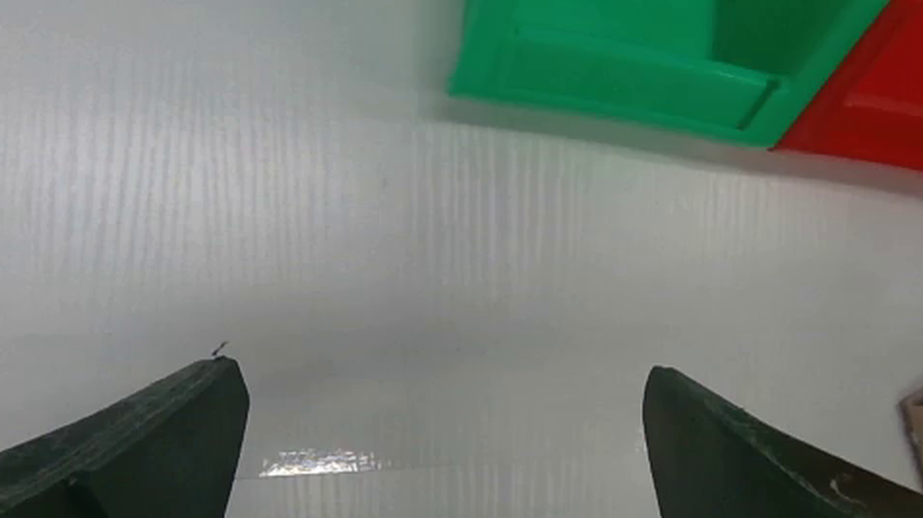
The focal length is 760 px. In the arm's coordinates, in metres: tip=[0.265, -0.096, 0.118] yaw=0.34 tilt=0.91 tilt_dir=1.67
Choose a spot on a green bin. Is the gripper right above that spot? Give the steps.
Green bin: at (653, 16)
Spot straight below the gripper: (351, 332)
Gap right in the picture ≈ 0.110 m
Gap up in the picture ≈ 0.117 m
Picture right, in the arm's axes = (cos(yaw), sin(yaw)) = (cos(0.34), sin(0.34)) = (0.943, 0.333)
Picture up, in the arm's axes = (-sin(yaw), cos(yaw)) = (-0.333, 0.943)
Move = gap right × picture right + gap up × picture up = 0.110 × (0.943, 0.333) + 0.117 × (-0.333, 0.943) = (0.065, 0.147) m
New position = tip + move = (0.265, -0.096) + (0.065, 0.147) = (0.330, 0.051) m
Distance to move = √(0.065² + 0.147²) = 0.161 m
Lined up (within 0.02 m)? 0.161 ≥ 0.02, so no
